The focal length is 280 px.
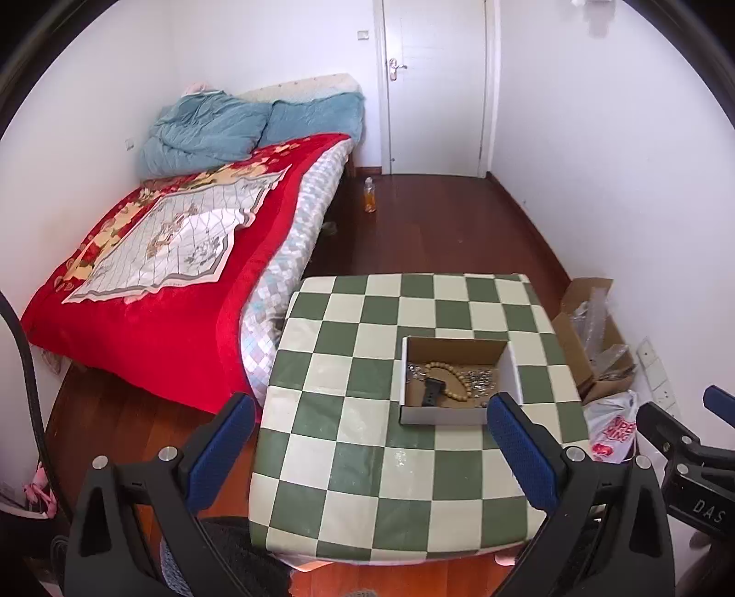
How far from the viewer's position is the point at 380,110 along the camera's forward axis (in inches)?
71.84

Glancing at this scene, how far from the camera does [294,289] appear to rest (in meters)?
0.690

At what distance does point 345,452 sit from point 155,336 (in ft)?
1.673

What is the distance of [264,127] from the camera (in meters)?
1.618

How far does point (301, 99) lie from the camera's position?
5.351 feet

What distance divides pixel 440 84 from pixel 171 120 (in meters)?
2.049

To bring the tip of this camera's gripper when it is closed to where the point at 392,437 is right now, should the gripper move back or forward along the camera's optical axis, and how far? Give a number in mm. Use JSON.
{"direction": "forward", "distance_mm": 270}

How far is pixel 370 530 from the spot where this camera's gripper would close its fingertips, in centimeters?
31.7

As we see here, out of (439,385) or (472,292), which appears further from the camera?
(472,292)

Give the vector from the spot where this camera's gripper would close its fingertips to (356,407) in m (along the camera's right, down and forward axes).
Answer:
(-0.021, 0.120, 0.307)

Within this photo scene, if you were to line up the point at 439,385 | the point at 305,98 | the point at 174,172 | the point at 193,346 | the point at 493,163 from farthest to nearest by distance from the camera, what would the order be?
1. the point at 493,163
2. the point at 305,98
3. the point at 174,172
4. the point at 193,346
5. the point at 439,385

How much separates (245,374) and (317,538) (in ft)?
1.187

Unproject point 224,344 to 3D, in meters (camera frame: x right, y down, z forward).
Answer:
(-0.290, 0.065, 0.510)

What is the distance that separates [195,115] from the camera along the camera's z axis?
1396 millimetres

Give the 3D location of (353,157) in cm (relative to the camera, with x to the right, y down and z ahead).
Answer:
(-13.2, -132.1, 215.9)

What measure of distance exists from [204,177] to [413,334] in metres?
1.594

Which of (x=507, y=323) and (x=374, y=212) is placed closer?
(x=507, y=323)

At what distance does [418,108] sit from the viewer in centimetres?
179.3

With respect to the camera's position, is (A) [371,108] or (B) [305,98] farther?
(A) [371,108]

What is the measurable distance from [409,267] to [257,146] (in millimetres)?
1405

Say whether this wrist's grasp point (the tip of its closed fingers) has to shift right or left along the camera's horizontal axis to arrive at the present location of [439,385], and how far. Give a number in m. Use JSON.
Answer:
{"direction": "right", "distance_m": 0.104}

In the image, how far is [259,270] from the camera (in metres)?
0.632

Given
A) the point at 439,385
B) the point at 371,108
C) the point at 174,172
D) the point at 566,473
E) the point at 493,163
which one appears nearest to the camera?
the point at 566,473

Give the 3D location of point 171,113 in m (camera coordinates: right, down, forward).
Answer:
(-1.439, -1.444, 1.275)

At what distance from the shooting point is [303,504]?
0.330 metres

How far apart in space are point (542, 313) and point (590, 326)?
54.3 centimetres

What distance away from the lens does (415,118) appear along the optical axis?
73.37 inches
